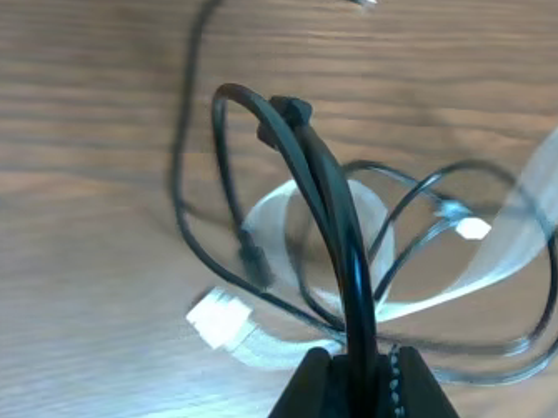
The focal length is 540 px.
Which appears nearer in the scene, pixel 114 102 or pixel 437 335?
pixel 114 102

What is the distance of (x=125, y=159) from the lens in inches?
12.74

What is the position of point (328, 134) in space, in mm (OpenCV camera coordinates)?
(34, -49, 354)

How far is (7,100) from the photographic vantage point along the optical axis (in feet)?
1.025

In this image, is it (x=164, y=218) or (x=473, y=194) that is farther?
(x=473, y=194)

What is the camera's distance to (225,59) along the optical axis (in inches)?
13.45

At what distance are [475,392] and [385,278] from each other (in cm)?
10.5

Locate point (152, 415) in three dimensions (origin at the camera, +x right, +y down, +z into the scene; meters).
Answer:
(-0.068, 0.113, 0.316)

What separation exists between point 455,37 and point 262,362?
265 mm

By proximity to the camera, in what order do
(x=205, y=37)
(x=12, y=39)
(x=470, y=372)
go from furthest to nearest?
1. (x=470, y=372)
2. (x=205, y=37)
3. (x=12, y=39)

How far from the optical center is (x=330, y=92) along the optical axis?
0.357 meters

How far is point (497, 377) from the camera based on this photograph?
369mm

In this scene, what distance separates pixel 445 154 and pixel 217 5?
182mm

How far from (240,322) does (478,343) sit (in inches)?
6.61

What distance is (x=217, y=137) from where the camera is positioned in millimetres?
337

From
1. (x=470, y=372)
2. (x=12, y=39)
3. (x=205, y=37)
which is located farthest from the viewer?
(x=470, y=372)

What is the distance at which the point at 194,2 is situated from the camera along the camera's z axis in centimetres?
34.0

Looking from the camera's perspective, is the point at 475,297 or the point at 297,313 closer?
the point at 297,313

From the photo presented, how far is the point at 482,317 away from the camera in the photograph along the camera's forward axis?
37.0 centimetres

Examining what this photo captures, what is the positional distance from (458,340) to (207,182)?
200mm

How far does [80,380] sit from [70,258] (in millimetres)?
65

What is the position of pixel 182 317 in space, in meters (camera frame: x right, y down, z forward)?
(-0.053, 0.061, 0.324)

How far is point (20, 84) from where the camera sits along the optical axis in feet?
1.032
